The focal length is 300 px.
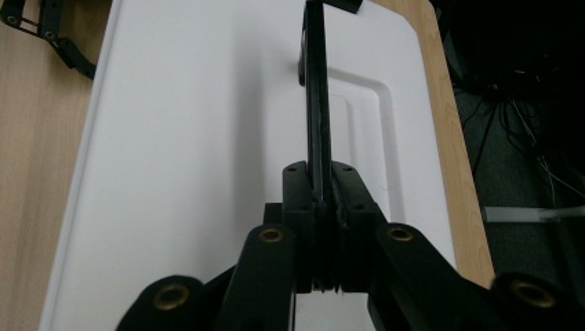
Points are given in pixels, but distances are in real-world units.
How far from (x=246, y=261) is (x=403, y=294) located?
0.103ft

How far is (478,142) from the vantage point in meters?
1.37

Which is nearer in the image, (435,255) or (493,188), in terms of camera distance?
(435,255)

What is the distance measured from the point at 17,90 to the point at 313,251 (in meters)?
0.32

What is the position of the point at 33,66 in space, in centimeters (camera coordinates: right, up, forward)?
(-23.3, 8.9, 26.9)

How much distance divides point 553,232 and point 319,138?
1.84m

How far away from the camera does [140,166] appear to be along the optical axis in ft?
0.51

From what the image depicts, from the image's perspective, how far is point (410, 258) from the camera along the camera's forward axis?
0.204ft

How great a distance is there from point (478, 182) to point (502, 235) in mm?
248

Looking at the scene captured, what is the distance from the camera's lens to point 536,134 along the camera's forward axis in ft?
4.99

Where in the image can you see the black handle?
(315,90)

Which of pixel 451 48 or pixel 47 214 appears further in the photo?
pixel 451 48

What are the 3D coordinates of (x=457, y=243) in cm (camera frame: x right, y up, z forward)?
(21.8, -10.3, 39.4)

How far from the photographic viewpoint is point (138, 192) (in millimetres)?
149

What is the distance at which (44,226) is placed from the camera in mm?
245

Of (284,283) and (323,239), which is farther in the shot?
(323,239)

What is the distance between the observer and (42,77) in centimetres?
27.0

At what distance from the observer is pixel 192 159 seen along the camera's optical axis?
0.17 meters
